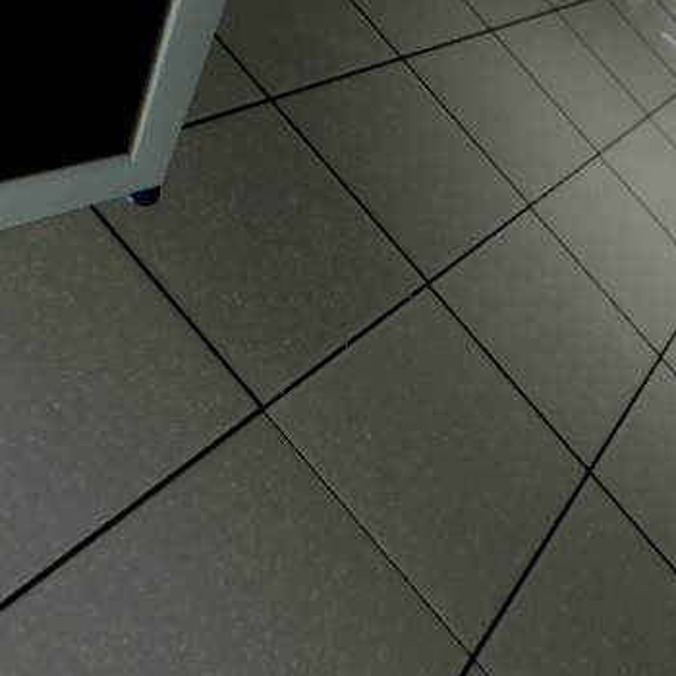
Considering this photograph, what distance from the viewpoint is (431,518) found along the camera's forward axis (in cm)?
100

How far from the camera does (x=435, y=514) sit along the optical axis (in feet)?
3.30

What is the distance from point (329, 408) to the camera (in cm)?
101

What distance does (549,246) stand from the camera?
1.58 meters

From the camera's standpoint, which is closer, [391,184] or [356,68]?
[391,184]

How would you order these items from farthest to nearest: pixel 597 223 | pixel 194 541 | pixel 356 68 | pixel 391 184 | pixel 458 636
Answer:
pixel 597 223 → pixel 356 68 → pixel 391 184 → pixel 458 636 → pixel 194 541

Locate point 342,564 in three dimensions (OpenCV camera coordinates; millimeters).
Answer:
(6, 338, 882)

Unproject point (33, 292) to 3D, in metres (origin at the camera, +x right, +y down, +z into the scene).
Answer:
(-0.43, -0.06, 0.87)

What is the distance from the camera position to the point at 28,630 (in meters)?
0.66

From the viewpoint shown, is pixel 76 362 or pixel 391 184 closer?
pixel 76 362

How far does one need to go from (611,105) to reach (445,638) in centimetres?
192

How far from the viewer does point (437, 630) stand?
90 centimetres

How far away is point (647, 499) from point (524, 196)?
0.80m

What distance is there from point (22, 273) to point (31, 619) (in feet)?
1.54

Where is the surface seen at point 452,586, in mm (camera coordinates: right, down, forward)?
(182, 399, 953)

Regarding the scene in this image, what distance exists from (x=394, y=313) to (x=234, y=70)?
0.61 metres

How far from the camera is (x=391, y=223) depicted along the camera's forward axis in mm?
1324

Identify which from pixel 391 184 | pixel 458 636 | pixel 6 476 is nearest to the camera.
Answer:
pixel 6 476

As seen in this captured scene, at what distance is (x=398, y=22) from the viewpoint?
175 cm

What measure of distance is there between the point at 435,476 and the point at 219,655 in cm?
47

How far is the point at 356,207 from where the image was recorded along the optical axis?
1.30m

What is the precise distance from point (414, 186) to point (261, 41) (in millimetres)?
455

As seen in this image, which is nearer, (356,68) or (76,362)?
(76,362)
